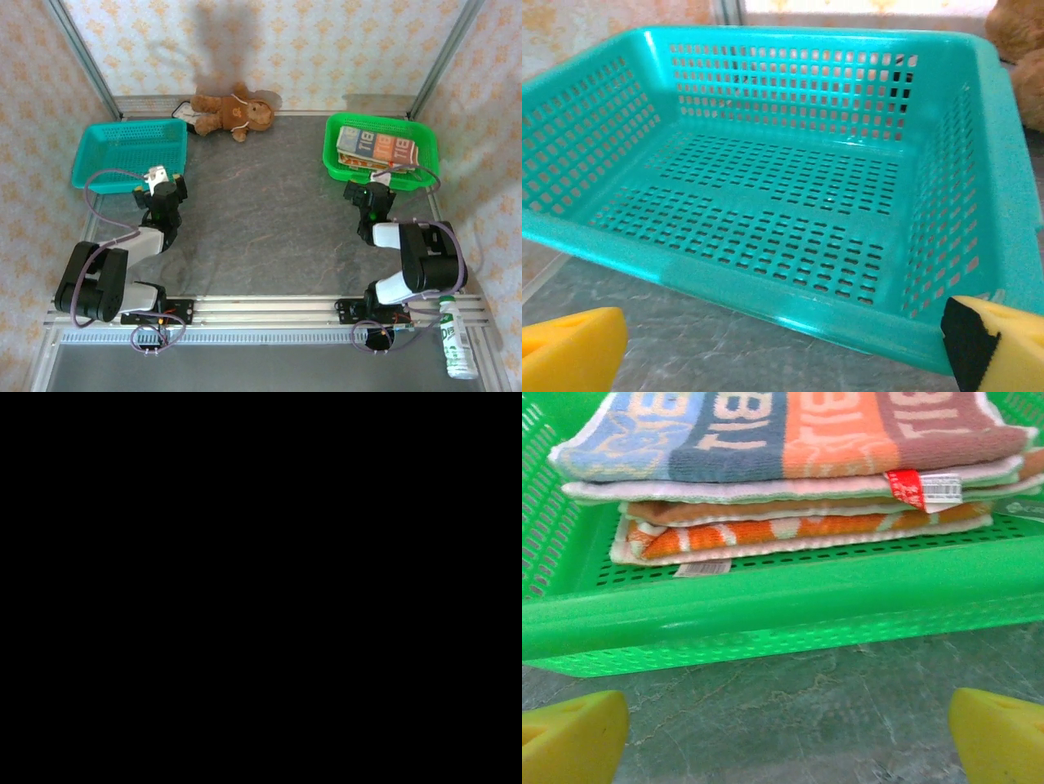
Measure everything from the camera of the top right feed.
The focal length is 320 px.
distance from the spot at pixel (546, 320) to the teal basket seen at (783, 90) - 26.3 cm
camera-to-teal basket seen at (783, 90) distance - 29.5 cm
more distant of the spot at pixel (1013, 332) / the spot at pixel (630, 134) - the spot at pixel (630, 134)
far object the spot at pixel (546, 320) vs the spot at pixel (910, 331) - the spot at pixel (546, 320)
